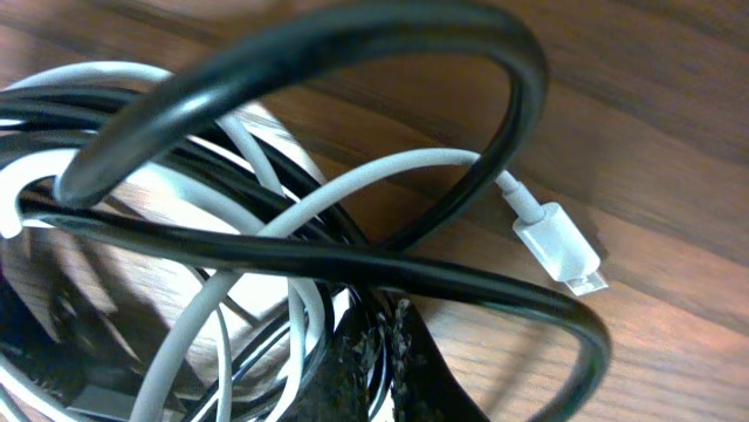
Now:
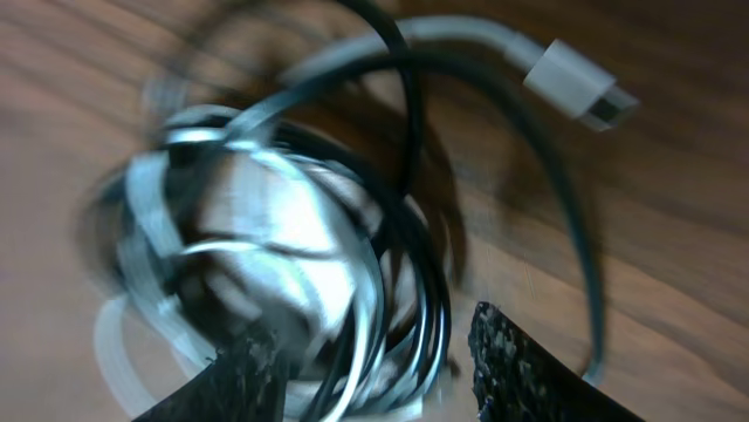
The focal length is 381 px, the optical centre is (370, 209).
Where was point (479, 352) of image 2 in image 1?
on the gripper
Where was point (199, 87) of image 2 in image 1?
[27, 39]
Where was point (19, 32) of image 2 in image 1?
out of view
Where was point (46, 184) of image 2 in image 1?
out of view
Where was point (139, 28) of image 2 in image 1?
out of view
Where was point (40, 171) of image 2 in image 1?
out of view
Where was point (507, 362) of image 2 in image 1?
on the gripper
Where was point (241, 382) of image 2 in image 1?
on the gripper
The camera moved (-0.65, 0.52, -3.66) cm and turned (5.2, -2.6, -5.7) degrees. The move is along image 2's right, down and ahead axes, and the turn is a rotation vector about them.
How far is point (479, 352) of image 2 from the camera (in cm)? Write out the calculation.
In image 1: it moves with the camera, so can't triangulate
Estimated depth ≈ 9.5 cm
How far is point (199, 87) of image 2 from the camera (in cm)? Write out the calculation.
In image 1: (27, 39)
Lens distortion: small
Without the rotation = (27, 39) rotated by (-5.2, 2.6, 5.7) degrees = (84, 55)
Disparity in x = 84 - 199 = -115 px
Pixels from centre = 84 - 370 = -286 px
Depth = (focal length * move right - pixels from centre * move ahead) / disparity = (381 * (-0.65) - (-286) * (-3.66)) / (-115) = (-247.65 - 1046.76) / (-115) = -1294.41 / (-115) = 11.3 cm
